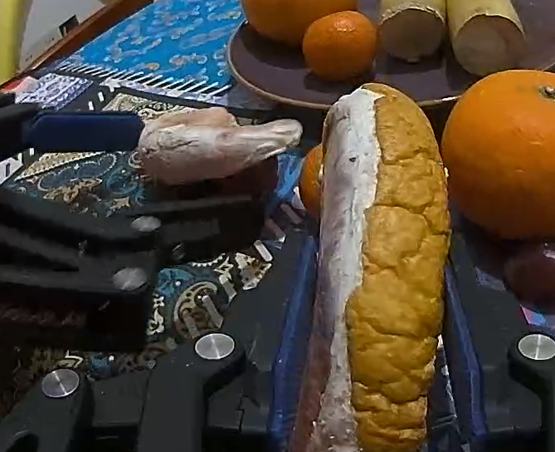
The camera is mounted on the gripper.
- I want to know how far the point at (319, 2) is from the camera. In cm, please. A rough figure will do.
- 25cm
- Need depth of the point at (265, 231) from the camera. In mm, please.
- 193mm
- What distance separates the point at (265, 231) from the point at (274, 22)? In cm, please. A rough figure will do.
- 13cm
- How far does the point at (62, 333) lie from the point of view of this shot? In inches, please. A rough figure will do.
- 4in
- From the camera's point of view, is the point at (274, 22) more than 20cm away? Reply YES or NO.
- YES
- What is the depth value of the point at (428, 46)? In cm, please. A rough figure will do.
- 23cm
